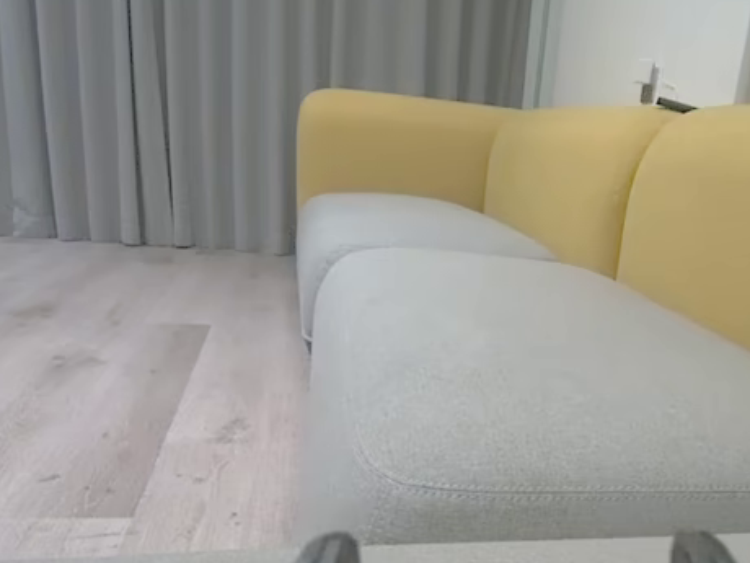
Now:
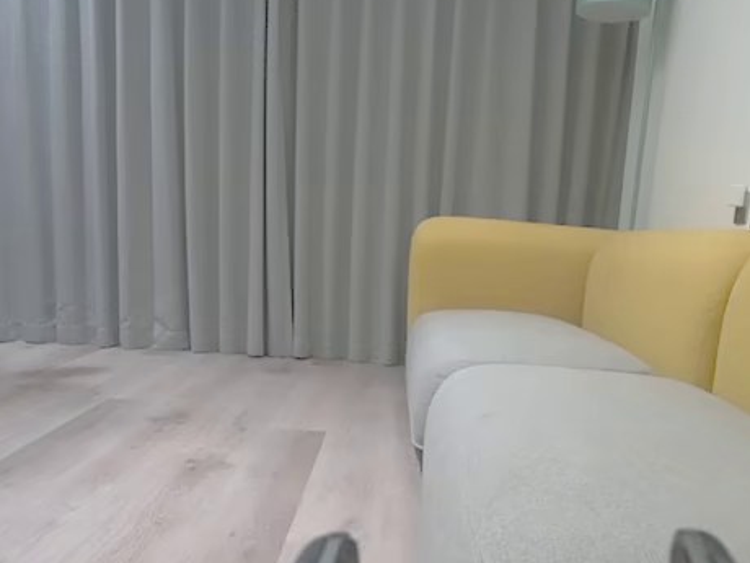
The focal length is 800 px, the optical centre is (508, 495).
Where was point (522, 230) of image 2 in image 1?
[418, 107]
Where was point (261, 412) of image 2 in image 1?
[138, 304]
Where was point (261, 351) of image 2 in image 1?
[137, 239]
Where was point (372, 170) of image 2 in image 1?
[253, 36]
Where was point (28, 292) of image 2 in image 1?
out of view
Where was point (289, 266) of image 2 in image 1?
[164, 144]
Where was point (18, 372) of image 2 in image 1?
out of view
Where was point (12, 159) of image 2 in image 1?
out of view
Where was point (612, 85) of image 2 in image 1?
out of view
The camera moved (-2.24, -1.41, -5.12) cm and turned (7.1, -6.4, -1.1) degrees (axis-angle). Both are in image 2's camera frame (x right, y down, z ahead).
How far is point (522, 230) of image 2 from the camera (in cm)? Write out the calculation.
Same point in image 1: (418, 107)
Lens distortion: small
Without the rotation = (418, 107) rotated by (-7.1, 6.4, 1.1) degrees = (516, 224)
Shift in x = 516 - 522 = -6 px, too small to triangulate
Depth ≈ 277.7 cm
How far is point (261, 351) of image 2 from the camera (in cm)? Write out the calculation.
Same point in image 1: (137, 239)
Lens distortion: small
Without the rotation = (137, 239) rotated by (-7.1, 6.4, 1.1) degrees = (254, 347)
Shift in x = 254 - 261 = -7 px, too small to triangulate
Depth ≈ 353.3 cm
